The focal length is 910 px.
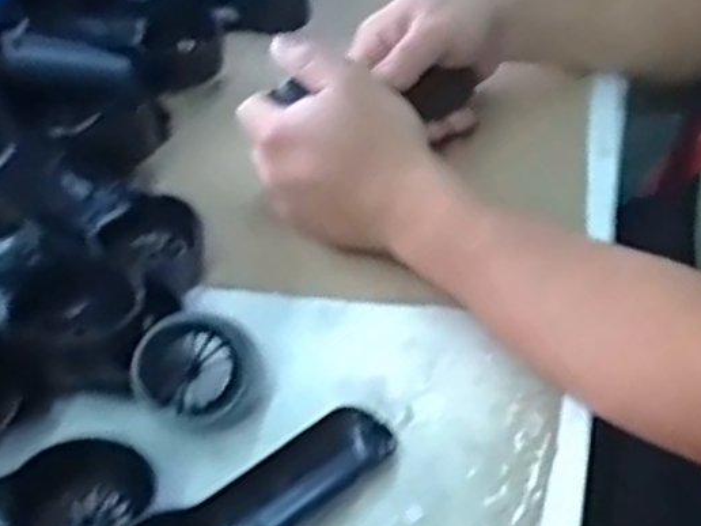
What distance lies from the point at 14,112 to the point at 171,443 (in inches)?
10.80

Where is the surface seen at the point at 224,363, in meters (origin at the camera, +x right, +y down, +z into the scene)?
(-0.061, 0.051, 0.474)

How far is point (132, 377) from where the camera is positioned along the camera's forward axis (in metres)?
0.47

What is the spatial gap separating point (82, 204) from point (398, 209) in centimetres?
19.3

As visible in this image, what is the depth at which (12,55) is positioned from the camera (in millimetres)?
648

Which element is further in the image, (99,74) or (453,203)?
(99,74)

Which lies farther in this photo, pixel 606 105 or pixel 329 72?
pixel 606 105

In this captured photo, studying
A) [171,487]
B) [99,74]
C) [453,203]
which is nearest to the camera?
[171,487]

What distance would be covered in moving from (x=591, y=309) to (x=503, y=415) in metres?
0.08

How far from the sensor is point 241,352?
1.578 ft

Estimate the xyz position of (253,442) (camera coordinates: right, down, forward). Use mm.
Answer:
(-49, 93, 484)

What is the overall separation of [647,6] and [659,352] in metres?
0.31

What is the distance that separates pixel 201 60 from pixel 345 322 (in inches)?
10.88

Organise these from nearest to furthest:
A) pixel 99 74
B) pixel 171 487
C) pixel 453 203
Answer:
pixel 171 487 → pixel 453 203 → pixel 99 74

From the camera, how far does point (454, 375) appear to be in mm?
501

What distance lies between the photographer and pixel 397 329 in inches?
20.82

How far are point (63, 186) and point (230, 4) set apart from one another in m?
0.24

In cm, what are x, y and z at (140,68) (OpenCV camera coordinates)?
(-14.2, -13.4, 67.5)

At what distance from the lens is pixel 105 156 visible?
0.60m

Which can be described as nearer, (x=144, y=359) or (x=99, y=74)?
(x=144, y=359)

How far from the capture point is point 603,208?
0.61m

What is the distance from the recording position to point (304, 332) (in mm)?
538

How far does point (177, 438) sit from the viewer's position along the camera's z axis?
18.87 inches
